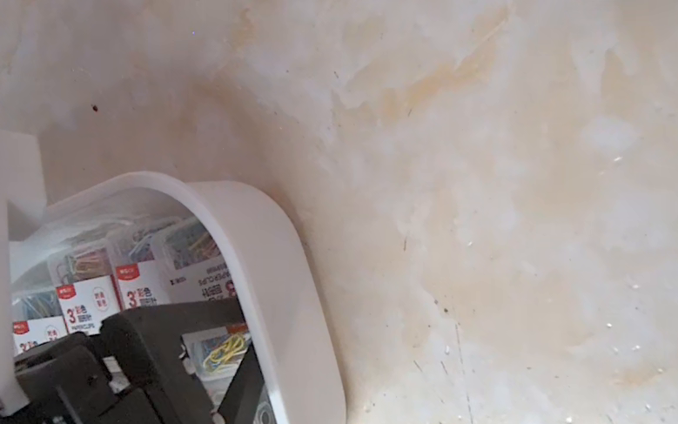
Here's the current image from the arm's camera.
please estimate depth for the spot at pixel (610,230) Roughly 22 centimetres.
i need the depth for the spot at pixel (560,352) Roughly 23 centimetres.
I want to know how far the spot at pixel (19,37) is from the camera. Roughly 36 centimetres.
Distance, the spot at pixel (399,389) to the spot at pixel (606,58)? Roughly 16 centimetres.
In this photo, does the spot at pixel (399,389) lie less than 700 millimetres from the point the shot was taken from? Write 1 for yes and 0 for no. 1
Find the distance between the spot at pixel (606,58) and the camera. Roughly 21 centimetres.
